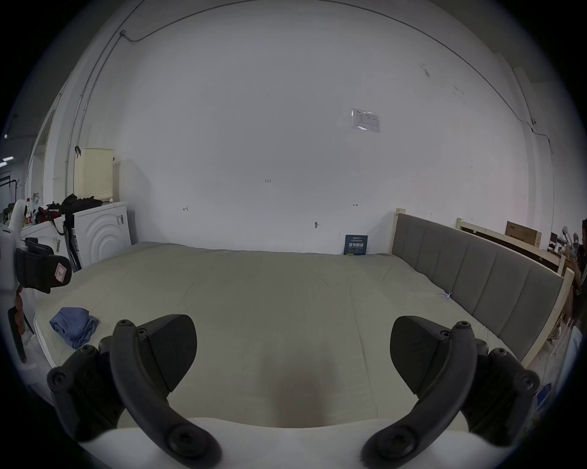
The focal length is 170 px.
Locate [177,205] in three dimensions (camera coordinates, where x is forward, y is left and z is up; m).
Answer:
(1.128, 0.887, 0.224)

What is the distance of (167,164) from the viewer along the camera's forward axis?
104.6 cm

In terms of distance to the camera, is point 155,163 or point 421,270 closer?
point 421,270

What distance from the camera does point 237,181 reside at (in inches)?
43.44

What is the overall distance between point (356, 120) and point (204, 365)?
148.3 cm

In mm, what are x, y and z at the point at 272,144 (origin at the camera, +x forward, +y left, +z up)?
(1049, 138, 600)

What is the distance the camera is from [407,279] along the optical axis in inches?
28.86

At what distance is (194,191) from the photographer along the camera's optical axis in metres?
1.107

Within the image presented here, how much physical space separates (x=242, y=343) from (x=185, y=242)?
1089 mm

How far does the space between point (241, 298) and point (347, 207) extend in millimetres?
901

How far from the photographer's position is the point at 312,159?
1.079 metres

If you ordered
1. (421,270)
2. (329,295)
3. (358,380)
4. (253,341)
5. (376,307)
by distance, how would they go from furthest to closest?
1. (421,270)
2. (329,295)
3. (376,307)
4. (253,341)
5. (358,380)

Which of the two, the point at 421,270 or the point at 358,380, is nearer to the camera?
the point at 358,380

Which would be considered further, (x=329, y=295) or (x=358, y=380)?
(x=329, y=295)

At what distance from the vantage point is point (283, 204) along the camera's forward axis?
3.768ft

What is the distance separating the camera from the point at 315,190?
1.130m

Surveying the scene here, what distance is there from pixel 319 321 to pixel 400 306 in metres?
0.334

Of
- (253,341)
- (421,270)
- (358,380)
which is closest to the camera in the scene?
(358,380)

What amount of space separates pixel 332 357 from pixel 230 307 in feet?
1.213

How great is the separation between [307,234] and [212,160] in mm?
847

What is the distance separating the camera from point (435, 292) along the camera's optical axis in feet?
1.882

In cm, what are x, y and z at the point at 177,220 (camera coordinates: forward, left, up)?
(115.4, 90.2, 10.8)

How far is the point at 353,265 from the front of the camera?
94.2cm
